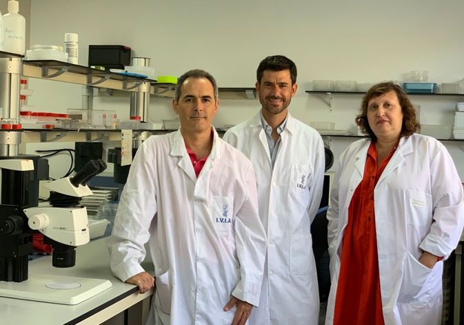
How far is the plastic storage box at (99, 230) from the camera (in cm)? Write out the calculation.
Endpoints: (88, 223), (110, 223)
Real span ≈ 9.9 cm
Span in pixels = 110 - 88 = 22 px
Focal length ≈ 520 px
Distance from the camera = focal length · real span / span in pixels = 520 · 9.9 / 22 = 234.0 cm
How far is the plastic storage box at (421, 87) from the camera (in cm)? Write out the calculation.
Endpoints: (402, 88), (436, 88)
Real span ≈ 24.5 cm
Span in pixels = 436 - 402 = 34 px
Distance from the camera = focal length · real span / span in pixels = 520 · 24.5 / 34 = 374.7 cm
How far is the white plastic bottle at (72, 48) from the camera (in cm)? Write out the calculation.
Endpoints: (71, 32), (71, 63)
Real span ≈ 16.2 cm
Span in pixels = 63 - 32 = 31 px
Distance from the camera = focal length · real span / span in pixels = 520 · 16.2 / 31 = 271.7 cm
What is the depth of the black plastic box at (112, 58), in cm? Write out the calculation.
Endpoints: (88, 55), (131, 57)
Real span ≈ 35.8 cm
Span in pixels = √((131 - 88)² + (57 - 55)²) = 43 px
Distance from the camera = focal length · real span / span in pixels = 520 · 35.8 / 43 = 432.9 cm
